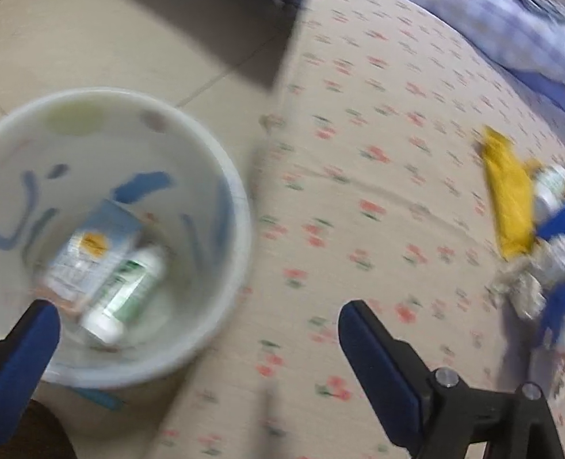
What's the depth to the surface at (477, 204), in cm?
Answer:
26.4 centimeters
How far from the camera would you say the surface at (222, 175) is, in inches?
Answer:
8.3 inches
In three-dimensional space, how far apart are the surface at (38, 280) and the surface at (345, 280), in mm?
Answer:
263 millimeters
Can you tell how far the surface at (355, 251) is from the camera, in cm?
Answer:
21.0 centimeters
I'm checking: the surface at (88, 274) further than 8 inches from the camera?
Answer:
yes
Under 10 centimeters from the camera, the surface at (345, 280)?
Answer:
no
